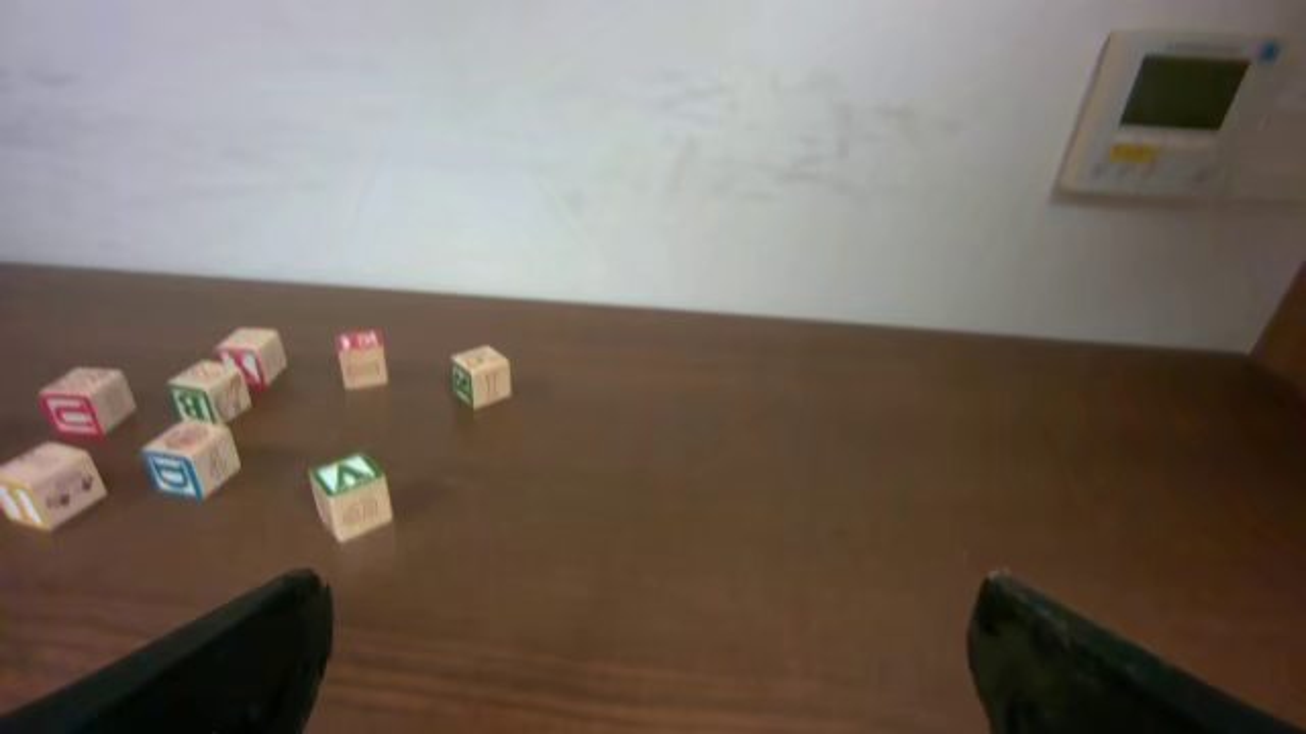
[INFO] width across the Q-topped wooden cube located at x=482, y=380 (metres): 0.040
